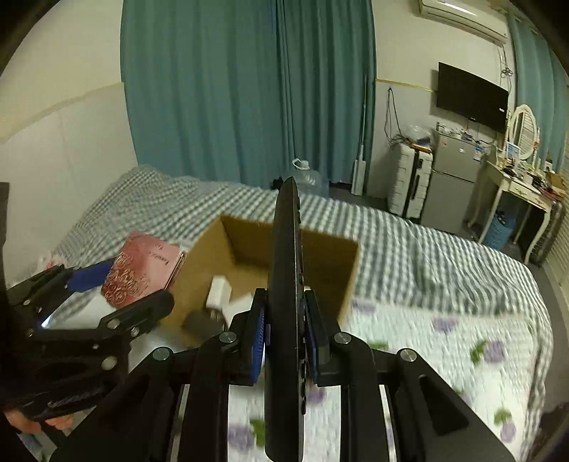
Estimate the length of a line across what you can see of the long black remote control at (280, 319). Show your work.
True size ≈ 1.9 cm
Edge pixels: (265, 319), (305, 320)
Apparent size = √((305 - 265)² + (320 - 319)²) = 40 px
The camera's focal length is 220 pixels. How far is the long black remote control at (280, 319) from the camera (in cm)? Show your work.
Distance from the camera = focal length · true size / apparent size = 220 · 1.9 / 40 = 10.4 cm
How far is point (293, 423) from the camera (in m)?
0.061
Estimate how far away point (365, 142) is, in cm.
183.4
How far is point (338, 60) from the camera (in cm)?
145.3
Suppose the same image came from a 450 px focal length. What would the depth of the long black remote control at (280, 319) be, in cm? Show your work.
Distance from the camera = focal length · true size / apparent size = 450 · 1.9 / 40 = 21.4 cm
